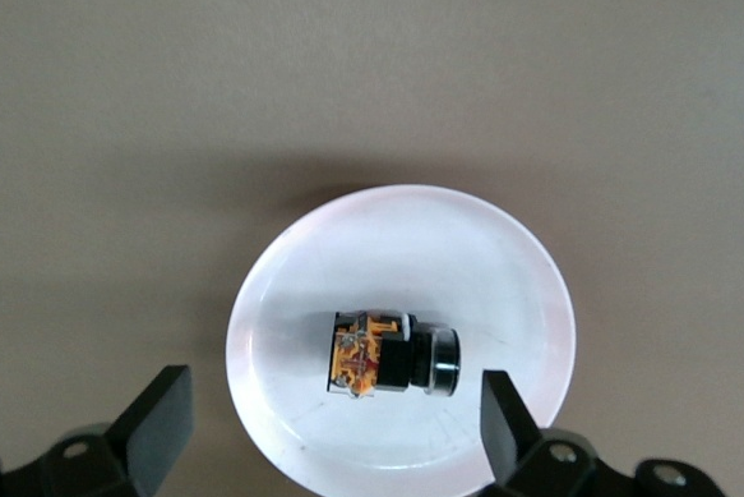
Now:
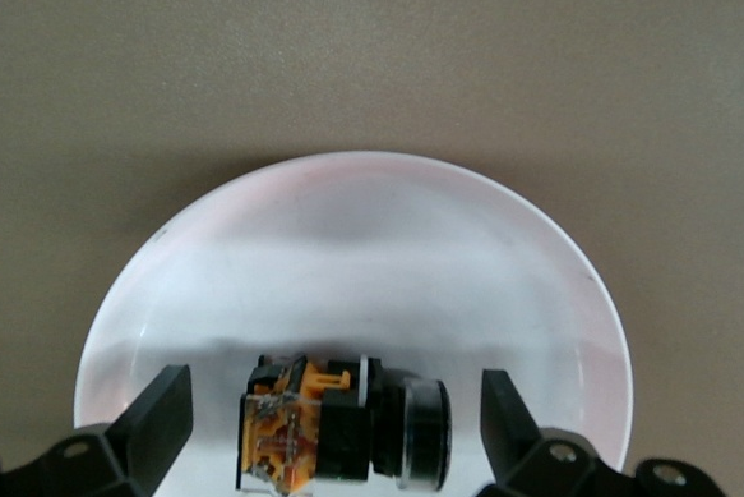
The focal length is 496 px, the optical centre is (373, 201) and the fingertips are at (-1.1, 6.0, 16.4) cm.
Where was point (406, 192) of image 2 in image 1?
[435, 208]
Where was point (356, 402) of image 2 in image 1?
[403, 338]
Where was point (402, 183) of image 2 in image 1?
[433, 203]
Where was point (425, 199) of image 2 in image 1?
[447, 214]
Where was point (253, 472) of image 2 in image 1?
[337, 380]
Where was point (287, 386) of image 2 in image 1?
[358, 329]
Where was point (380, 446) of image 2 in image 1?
[417, 366]
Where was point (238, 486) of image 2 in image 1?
[328, 388]
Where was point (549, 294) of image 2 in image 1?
[523, 274]
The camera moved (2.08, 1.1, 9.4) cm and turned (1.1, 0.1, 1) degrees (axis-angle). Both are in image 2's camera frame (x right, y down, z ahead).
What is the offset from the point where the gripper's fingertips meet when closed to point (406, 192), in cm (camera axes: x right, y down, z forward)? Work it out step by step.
In image 1: (435, 208)
Lens distortion: small
Without the rotation = (435, 208) rotated by (-1.1, -0.1, -1) degrees = (434, 216)
Shift in x = 434 − 406 = 28 px
Pixels from centre = 434 − 373 = 61 px
Depth = (focal length × move right − pixels from centre × move ahead) / shift = (496 × 2.08 − 61 × 9.4) / 28 = (1031.68 − 573.4) / 28 = 458.28 / 28 = 16.4 cm
Right of the camera = (x − centre x) × depth / focal length = (406 − 373) × 16.4 / 496 = 1.1 cm
Down from the camera = (y − centre y) × depth / focal length = (192 − 201) × 16.4 / 496 = -0.3 cm
Offset = (right, down, depth) − fingertips = (1.1, -0.3, 16.4) − (-1.1, 6.0, 16.4) = (2.2, -6.3, 0.0) cm
If I closed now, would that point be between the fingertips? no
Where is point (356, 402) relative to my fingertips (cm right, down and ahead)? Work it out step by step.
In image 1: (403, 338)
Lens distortion: small
Without the rotation = (403, 338) rotated by (-1.1, -0.1, -1) degrees = (405, 348)
Shift in y = 348 − 402 = -54 px
Pixels from centre = 348 − 201 = 147 px
Depth = (focal length × move down − pixels from centre × move ahead) / shift = (496 × 1.1 − 147 × 9.4) / (-54) = (545.6 − 1381.8) / (-54) = -836.2 / (-54) = 15.5 cm
Right of the camera = (x − centre x) × depth / focal length = (356 − 373) × 15.5 / 496 = -0.5 cm
Down from the camera = (y − centre y) × depth / focal length = (402 − 201) × 15.5 / 496 = 6.3 cm
Offset = (right, down, depth) − fingertips = (-0.5, 6.3, 15.5) − (-1.1, 6.0, 16.4) = (0.6, 0.3, -0.9) cm
If I closed now, would that point be between the fingertips? yes
